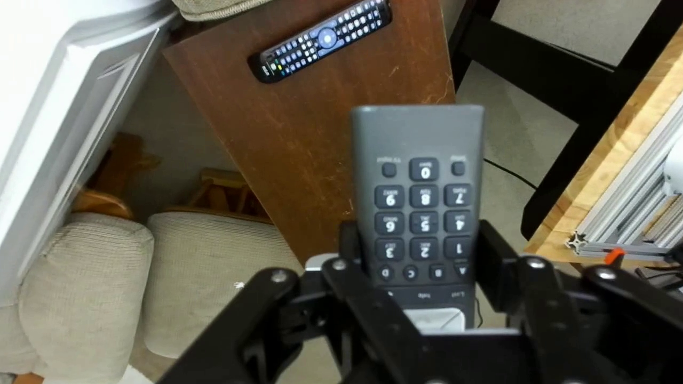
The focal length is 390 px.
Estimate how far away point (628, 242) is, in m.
0.762
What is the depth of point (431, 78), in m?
0.651
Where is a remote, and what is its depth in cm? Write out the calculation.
Pixel: (418, 133)
Edge pixels: (417, 105), (420, 312)
Apparent size = √((420 - 417)² + (312 - 105)²) = 207 px
Actual size ≈ 7.8 cm
Depth = focal length × actual size / apparent size = 390 × 7.8 / 207 = 14.7 cm
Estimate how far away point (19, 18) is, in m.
0.274
